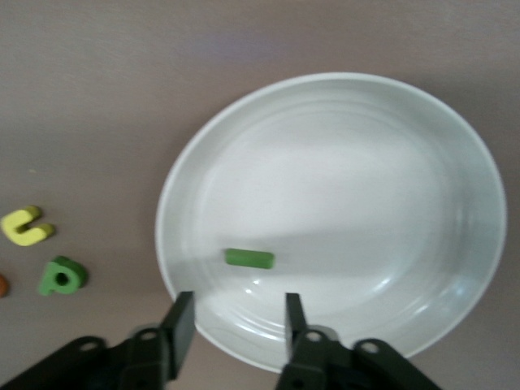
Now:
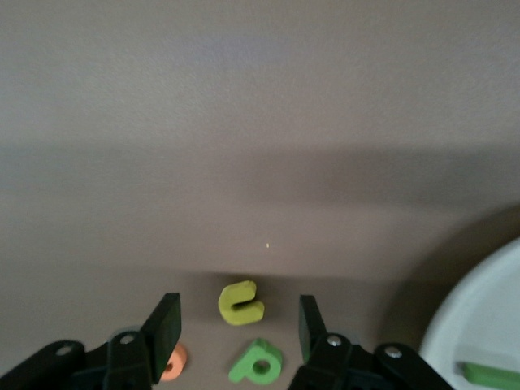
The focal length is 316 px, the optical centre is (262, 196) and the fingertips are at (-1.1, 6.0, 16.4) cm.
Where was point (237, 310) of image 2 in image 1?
[22, 232]
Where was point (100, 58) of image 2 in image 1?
out of view
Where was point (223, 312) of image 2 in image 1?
[10, 235]
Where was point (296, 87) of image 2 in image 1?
out of view
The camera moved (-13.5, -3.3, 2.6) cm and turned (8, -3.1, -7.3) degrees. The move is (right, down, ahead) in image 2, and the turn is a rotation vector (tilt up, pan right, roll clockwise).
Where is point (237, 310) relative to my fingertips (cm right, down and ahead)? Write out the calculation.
In image 1: (22, 232)
Lens distortion: small
Without the rotation = (22, 232) rotated by (-8, 3.1, 7.3) degrees = (38, 246)
Shift in x = 38 - 237 = -199 px
Pixels from centre = 38 - 262 = -224 px
Depth = (focal length * move right - pixels from centre * move ahead) / shift = (316 * (-13.5) - (-224) * 2.6) / (-199) = (-4266 - (-582.4)) / (-199) = -3683.6 / (-199) = 18.5 cm
Right of the camera = (x - centre x) * depth / focal length = (237 - 262) * 18.5 / 316 = -1.5 cm
Down from the camera = (y - centre y) * depth / focal length = (310 - 196) * 18.5 / 316 = 6.7 cm
From the fingertips = (right, down, depth) - fingertips = (-1.5, 6.7, 18.5) - (-1.1, 6.0, 16.4) = (-0.4, 0.7, 2.1) cm
If I closed now, would that point be between the fingertips? no
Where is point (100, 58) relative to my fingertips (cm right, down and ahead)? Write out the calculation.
In image 1: out of view, so can't triangulate
Estimated depth ≈ 16.7 cm
Right of the camera ≈ -8.7 cm
Down from the camera ≈ -7.4 cm
From the fingertips = (right, down, depth) - fingertips = (-8.7, -7.4, 16.7) - (-1.1, 6.0, 16.4) = (-7.6, -13.4, 0.3) cm
If I closed now, would that point be between the fingertips? no
